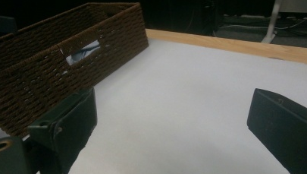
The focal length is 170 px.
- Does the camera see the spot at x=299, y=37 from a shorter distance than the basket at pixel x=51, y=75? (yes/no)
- no
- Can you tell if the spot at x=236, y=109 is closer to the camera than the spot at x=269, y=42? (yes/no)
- yes
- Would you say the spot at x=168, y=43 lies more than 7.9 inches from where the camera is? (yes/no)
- yes
